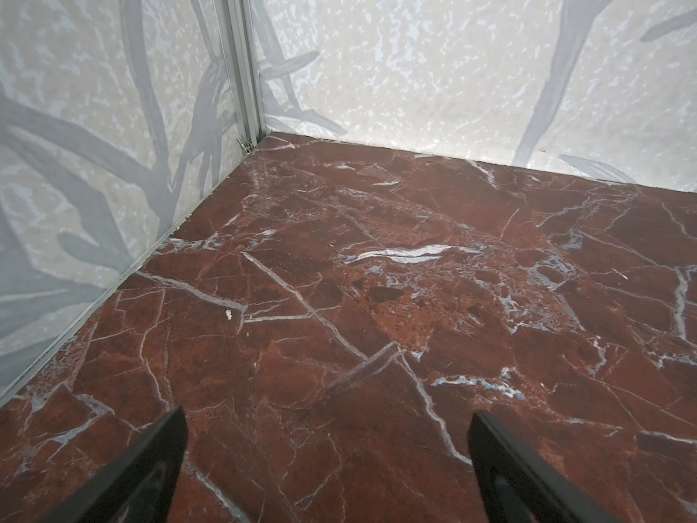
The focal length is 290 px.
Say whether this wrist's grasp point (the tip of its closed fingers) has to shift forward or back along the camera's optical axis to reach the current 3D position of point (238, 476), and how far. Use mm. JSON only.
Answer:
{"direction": "forward", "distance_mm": 54}

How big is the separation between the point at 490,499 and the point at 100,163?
350 millimetres

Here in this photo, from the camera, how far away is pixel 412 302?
233mm

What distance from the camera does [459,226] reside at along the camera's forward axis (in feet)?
0.981

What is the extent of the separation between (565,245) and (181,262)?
349 mm

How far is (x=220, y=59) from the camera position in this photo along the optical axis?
14.76 inches

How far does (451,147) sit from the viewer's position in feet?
1.398

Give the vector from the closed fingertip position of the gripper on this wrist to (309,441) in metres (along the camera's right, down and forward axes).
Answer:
(-0.015, 0.044, 0.068)

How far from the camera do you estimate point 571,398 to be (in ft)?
0.628

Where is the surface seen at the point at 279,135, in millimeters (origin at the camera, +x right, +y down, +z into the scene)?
(-102, -171, 416)

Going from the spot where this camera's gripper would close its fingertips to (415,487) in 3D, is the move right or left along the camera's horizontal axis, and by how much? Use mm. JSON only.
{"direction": "right", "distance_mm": 41}

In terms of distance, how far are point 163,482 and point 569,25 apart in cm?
47.4

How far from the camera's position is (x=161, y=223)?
1.104ft

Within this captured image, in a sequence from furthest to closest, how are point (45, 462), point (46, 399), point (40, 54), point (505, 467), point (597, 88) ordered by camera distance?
1. point (597, 88)
2. point (40, 54)
3. point (46, 399)
4. point (45, 462)
5. point (505, 467)

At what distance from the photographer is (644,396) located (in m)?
0.196

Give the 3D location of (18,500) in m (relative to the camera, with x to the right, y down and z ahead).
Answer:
(-0.166, 0.112, 0.134)

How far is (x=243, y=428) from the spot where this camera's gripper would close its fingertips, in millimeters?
96

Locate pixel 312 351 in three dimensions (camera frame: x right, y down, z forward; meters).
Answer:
(-0.026, 0.058, 0.199)

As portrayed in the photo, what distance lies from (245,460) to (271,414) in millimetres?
25

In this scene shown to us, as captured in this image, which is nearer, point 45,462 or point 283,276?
point 45,462

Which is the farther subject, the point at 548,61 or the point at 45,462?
the point at 548,61

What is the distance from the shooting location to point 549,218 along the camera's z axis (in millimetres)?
315

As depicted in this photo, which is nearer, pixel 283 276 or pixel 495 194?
pixel 283 276

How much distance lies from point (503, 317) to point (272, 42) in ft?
1.366

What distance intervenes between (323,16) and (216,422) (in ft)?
1.383

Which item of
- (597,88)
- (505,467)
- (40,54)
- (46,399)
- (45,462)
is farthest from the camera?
(597,88)

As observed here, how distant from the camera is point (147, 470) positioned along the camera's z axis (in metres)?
0.072
